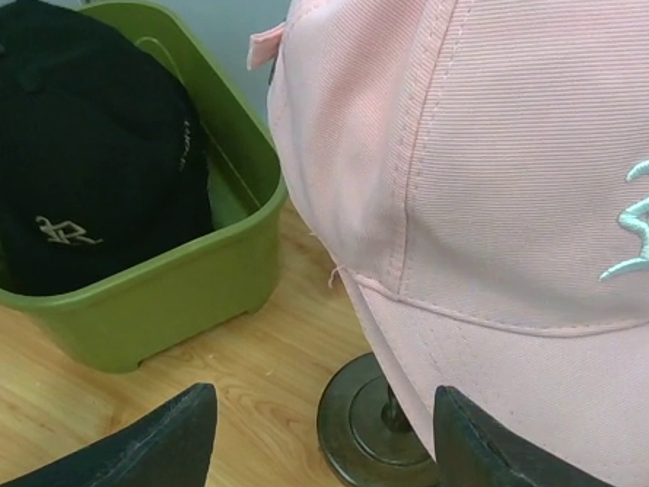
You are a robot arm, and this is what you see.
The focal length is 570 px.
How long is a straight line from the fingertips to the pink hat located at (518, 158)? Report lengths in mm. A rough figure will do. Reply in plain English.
I'd put it at 86 mm.
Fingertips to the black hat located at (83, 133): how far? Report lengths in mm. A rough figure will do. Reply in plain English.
Distance is 399 mm.
